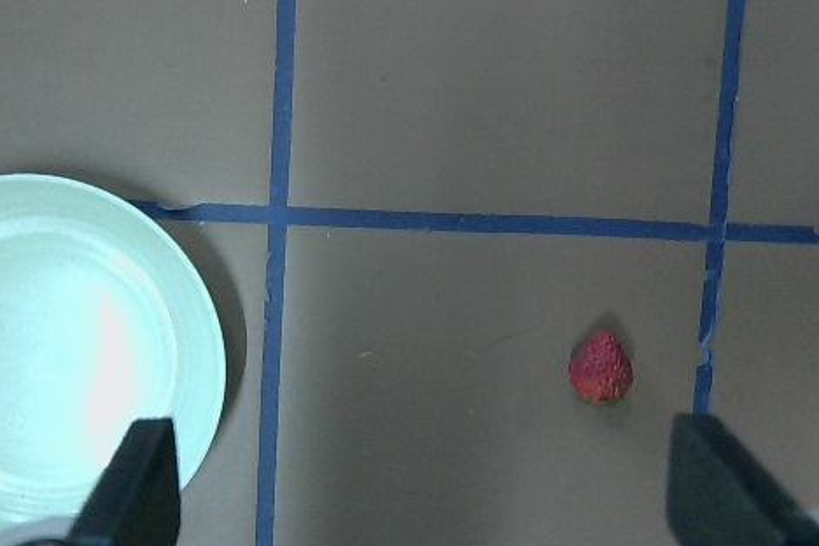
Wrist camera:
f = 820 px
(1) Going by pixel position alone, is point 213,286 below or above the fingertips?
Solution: above
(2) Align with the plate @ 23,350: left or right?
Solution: left
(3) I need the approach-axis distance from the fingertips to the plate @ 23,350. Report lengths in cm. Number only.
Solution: 26
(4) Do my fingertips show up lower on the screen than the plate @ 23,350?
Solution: yes
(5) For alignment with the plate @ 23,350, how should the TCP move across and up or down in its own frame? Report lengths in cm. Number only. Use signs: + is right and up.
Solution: (-20, -8)
